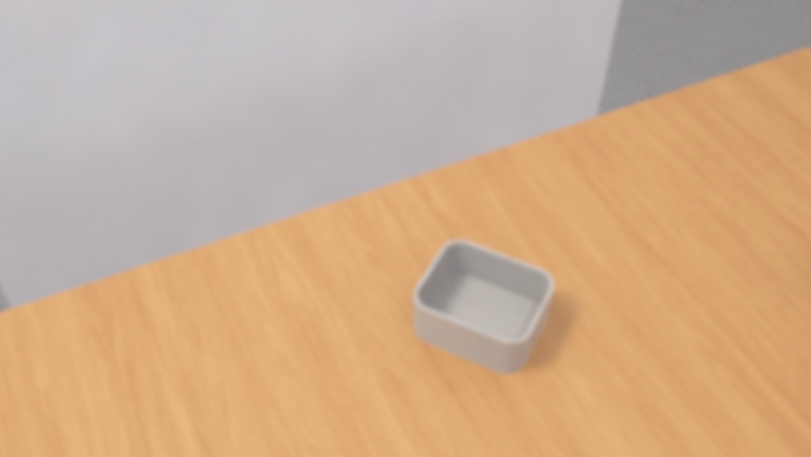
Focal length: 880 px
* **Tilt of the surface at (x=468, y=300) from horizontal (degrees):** 0
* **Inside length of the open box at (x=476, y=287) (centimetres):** 7
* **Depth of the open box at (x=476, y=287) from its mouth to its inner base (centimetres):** 3
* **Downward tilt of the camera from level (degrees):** 47
